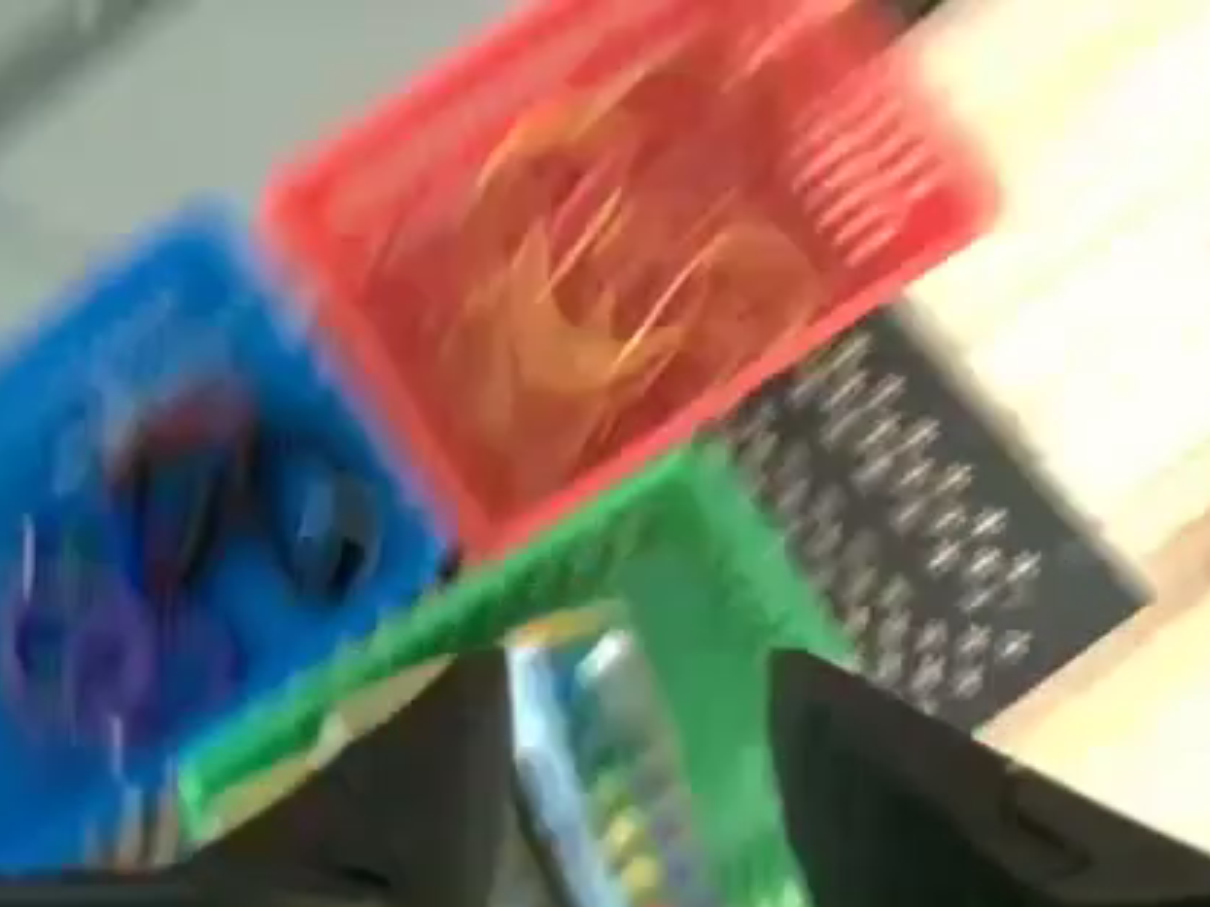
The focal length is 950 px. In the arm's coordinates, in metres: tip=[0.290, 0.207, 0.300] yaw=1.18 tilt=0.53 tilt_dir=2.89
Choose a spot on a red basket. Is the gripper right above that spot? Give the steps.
Red basket: pixel (625, 246)
Spot straight below the gripper: (642, 704)
Offset right in the image: about -0.003 m
Offset up in the image: about 0.131 m
Image right, in the arm's axes = (cos(yaw), sin(yaw)) = (cos(1.18), sin(1.18)) = (0.381, 0.925)
Image up, in the arm's axes = (-sin(yaw), cos(yaw)) = (-0.925, 0.381)
Move = offset right * image right + offset up * image up = -0.003 * (0.381, 0.925) + 0.131 * (-0.925, 0.381) = (-0.122, 0.047) m
Target = tip + move = (0.290, 0.207) + (-0.122, 0.047) = (0.168, 0.254) m
Distance to move = sqrt((-0.122)^2 + 0.047^2) = 0.131 m
Lined up (within 0.02 m)? 0.131 >= 0.02, so no
